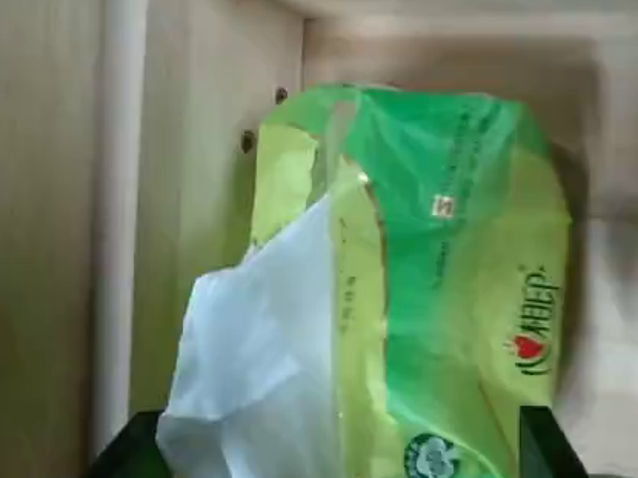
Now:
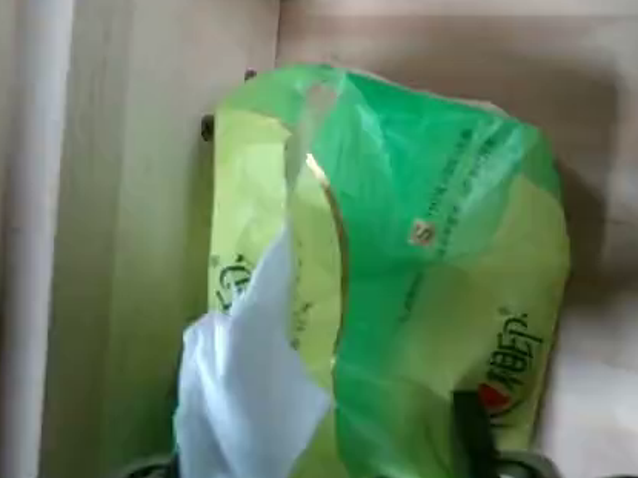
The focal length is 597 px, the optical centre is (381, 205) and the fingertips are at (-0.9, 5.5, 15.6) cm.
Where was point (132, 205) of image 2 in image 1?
[190, 210]
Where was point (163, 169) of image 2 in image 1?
[213, 178]
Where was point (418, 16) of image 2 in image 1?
[423, 35]
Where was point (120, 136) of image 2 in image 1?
[180, 153]
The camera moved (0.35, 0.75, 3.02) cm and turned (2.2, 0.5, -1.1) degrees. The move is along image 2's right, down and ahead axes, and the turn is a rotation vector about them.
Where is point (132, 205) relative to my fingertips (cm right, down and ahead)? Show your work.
Same point in image 1: (190, 210)
Lens distortion: small
With the camera's turn undone = (190, 210) rotated by (-2.2, -0.5, 1.1) degrees = (184, 229)
Shift in x = 184 - 132 = 52 px
Pixels from centre = 184 - 381 = -197 px
Depth = (focal length · move right - pixels from centre · move ahead) / shift = (597 · 0.35 - (-197) · 3.02) / 52 = (208.95 - (-594.94)) / 52 = 803.89 / 52 = 15.5 cm
Right of the camera = (x - centre x) · depth / focal length = (132 - 381) · 15.5 / 597 = -6.5 cm
Down from the camera = (y - centre y) · depth / focal length = (205 - 205) · 15.5 / 597 = 0.0 cm
From the fingertips = (right, down, depth) - fingertips = (-6.5, 0.0, 15.5) - (-0.9, 5.5, 15.6) = (-5.6, -5.5, -0.1) cm
Between the fingers? no
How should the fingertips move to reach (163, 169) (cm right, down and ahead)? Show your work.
Same point in image 1: (213, 178)
Lens distortion: small
With the camera's turn undone = (213, 178) rotated by (-2.2, -0.5, 1.1) degrees = (208, 198)
Shift in x = 208 - 163 = 45 px
Pixels from centre = 208 - 381 = -173 px
Depth = (focal length · move right - pixels from centre · move ahead) / shift = (597 · 0.35 - (-173) · 3.02) / 45 = (208.95 - (-522.46)) / 45 = 731.41 / 45 = 16.3 cm
Right of the camera = (x - centre x) · depth / focal length = (163 - 381) · 16.3 / 597 = -6.0 cm
Down from the camera = (y - centre y) · depth / focal length = (169 - 205) · 16.3 / 597 = -1.0 cm
From the fingertips = (right, down, depth) - fingertips = (-6.0, -1.0, 16.3) - (-0.9, 5.5, 15.6) = (-5.1, -6.5, 0.7) cm
Between the fingers? no
